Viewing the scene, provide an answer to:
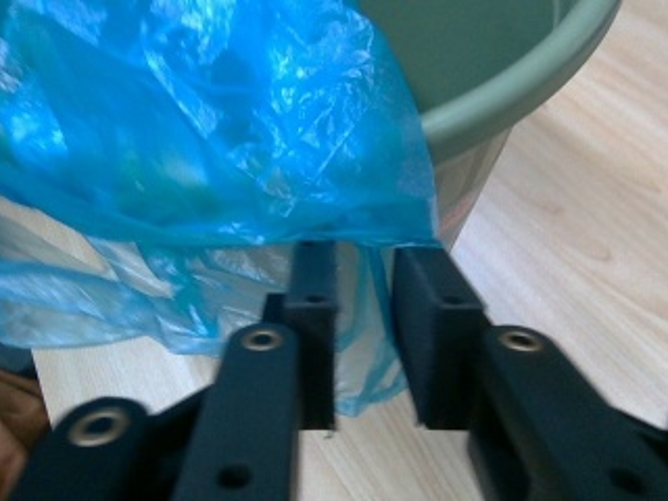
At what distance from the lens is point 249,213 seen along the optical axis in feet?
0.307

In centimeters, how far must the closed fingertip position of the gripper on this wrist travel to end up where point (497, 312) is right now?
19.4

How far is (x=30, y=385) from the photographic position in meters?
0.325

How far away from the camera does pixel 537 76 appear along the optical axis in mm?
90

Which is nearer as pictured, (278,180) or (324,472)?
(278,180)

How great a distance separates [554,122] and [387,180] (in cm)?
30.6

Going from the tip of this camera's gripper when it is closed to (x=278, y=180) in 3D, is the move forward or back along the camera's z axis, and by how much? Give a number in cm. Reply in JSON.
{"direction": "back", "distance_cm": 2.2}

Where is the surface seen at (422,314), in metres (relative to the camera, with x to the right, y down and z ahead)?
(0.015, 0.011, 0.080)

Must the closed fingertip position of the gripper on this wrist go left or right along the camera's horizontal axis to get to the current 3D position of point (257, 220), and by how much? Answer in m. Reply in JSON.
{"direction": "left", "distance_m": 0.021}

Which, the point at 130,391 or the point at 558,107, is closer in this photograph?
the point at 130,391

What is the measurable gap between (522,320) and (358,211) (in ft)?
0.716

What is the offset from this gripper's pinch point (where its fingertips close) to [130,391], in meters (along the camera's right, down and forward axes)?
(-0.131, 0.081, 0.163)

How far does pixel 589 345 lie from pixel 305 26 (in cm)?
25.1

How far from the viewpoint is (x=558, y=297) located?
28.0 centimetres

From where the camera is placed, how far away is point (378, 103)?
0.087m

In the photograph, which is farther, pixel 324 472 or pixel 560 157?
pixel 560 157

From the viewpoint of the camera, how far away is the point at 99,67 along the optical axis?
9.4 cm

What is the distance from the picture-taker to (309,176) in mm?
90

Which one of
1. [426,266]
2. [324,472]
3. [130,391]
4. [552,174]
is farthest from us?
[552,174]

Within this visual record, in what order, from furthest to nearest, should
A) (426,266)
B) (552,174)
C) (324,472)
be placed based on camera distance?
1. (552,174)
2. (324,472)
3. (426,266)

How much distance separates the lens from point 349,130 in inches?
3.45

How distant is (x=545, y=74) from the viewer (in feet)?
0.296

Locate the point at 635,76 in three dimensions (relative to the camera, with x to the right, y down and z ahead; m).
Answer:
(0.232, -0.135, 0.355)

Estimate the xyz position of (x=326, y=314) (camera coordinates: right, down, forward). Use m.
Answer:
(-0.001, 0.010, 0.073)

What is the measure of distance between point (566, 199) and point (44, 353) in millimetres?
365

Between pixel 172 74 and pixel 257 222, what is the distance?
36 millimetres

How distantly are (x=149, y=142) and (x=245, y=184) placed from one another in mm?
23
